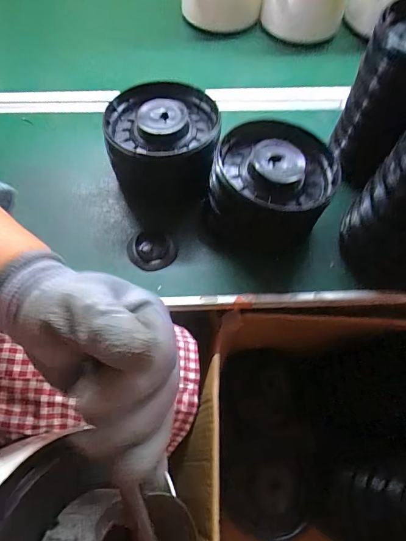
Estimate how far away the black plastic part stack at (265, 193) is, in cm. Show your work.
Opposite edges: (207, 183), (339, 183)
Real span: about 16.1 cm
Apparent span = 339 - 207 = 132 px
Focal length: about 360 px
Depth = focal length * real span / apparent span = 360 * 16.1 / 132 = 43.9 cm
